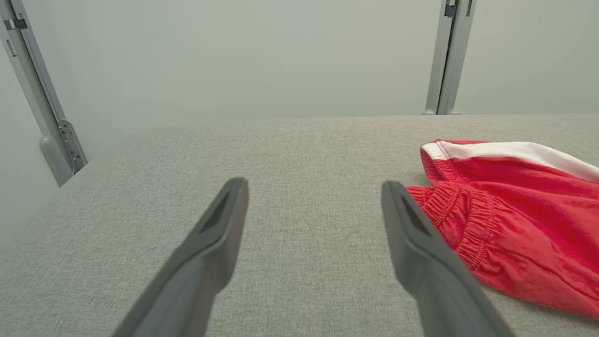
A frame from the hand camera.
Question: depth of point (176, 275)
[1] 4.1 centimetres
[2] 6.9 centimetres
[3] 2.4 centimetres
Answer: 2

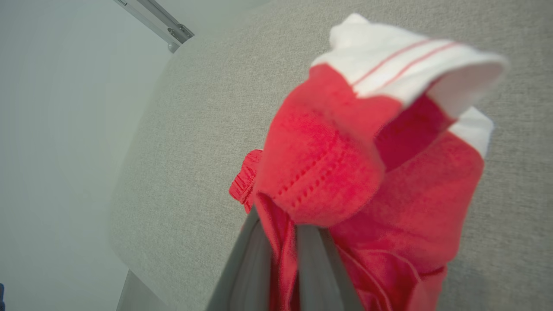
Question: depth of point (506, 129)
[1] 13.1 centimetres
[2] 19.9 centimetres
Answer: 1

